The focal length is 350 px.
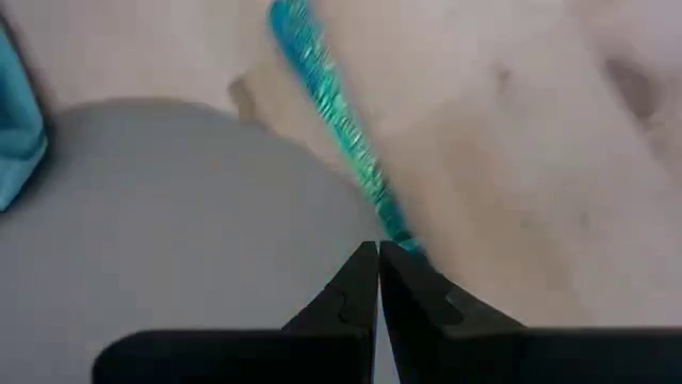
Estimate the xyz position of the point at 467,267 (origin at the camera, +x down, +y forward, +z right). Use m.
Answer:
(0.030, 0.139, 0.051)

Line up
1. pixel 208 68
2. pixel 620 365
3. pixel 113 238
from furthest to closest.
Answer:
pixel 113 238 > pixel 208 68 > pixel 620 365

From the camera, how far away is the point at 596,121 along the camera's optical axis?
0.123 m

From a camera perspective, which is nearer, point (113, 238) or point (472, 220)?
point (472, 220)

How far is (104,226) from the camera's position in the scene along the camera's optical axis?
186 mm

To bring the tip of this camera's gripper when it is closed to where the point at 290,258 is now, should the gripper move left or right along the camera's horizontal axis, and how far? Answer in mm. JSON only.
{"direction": "left", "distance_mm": 34}

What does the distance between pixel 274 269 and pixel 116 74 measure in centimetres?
12.9

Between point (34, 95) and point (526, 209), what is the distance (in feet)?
0.831

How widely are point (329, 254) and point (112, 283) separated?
0.127 metres

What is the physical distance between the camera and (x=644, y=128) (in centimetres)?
12.0

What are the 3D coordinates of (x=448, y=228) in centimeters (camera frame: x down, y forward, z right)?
(1.4, 14.0, 4.3)

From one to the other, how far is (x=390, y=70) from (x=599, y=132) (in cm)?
8.0

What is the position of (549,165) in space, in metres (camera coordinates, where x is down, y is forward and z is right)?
(-0.010, 0.129, 0.078)

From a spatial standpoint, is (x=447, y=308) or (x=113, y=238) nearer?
(x=447, y=308)

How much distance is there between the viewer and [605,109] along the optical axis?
12.2cm

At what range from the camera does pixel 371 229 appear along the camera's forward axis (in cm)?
14.7

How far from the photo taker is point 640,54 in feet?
0.389

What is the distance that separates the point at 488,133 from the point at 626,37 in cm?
5.4

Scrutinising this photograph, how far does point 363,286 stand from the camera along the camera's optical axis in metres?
0.073

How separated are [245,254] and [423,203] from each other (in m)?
0.086

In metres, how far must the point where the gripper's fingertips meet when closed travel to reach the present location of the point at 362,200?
0.041

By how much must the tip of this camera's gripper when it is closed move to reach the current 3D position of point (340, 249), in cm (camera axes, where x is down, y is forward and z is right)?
(0.6, 4.2, -1.1)

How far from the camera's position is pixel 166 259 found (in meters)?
0.177

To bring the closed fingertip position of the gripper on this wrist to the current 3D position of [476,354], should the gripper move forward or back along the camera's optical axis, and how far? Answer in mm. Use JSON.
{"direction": "back", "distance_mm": 64}

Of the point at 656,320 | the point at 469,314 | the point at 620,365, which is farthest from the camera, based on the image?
the point at 656,320

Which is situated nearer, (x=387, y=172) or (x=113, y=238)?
(x=387, y=172)

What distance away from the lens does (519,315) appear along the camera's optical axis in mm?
136
